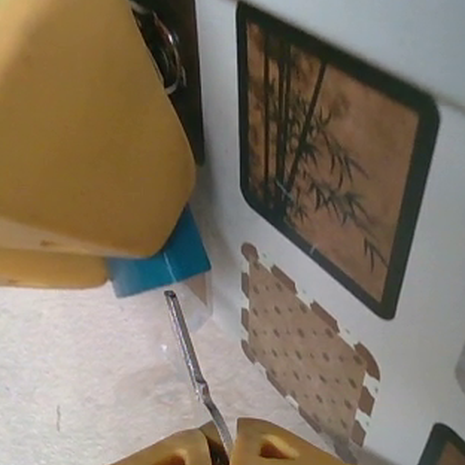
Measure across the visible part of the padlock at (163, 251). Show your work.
Actual span ≈ 1.5 cm
Edges: (111, 273), (200, 237)
Span in the image = √((200 − 111)² + (273 − 237)²) = 96 px
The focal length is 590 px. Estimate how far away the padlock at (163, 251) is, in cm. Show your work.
Distance = focal length × actual span / span in the image = 590 × 1.5 / 96 = 9.2 cm
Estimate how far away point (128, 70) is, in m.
0.070
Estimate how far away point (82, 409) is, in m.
0.170
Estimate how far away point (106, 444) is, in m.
0.162
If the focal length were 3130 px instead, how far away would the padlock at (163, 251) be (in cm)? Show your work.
Distance = focal length × actual span / span in the image = 3130 × 1.5 / 96 = 48.9 cm
